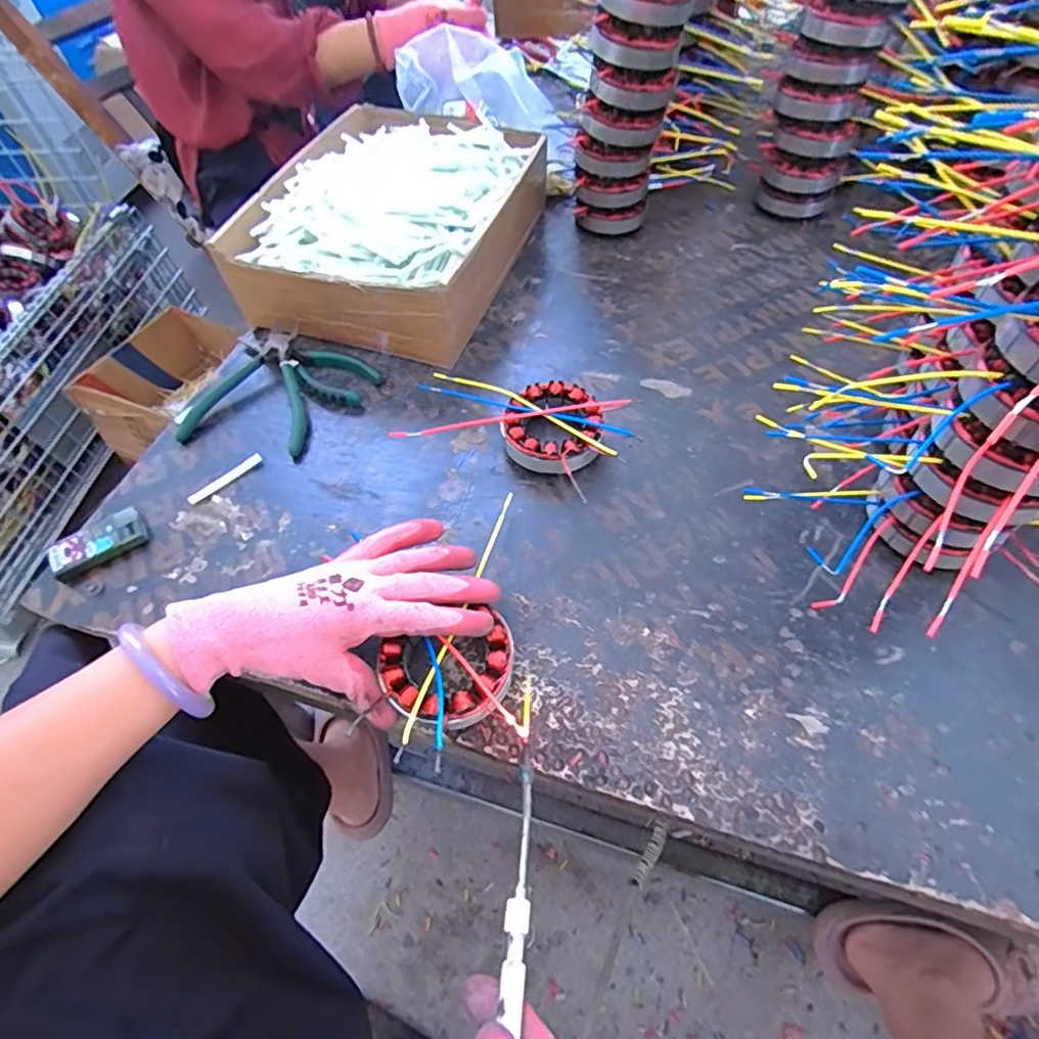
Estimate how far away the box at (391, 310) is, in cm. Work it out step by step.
Opposite edges: (242, 207), (514, 265)
Actual span ≈ 29.5 cm
Span in the image = √((514 - 242)² + (265 - 207)²) = 278 px
Focal length ≈ 580 px
Depth = focal length × actual span / span in the image = 580 × 29.5 / 278 = 61.5 cm
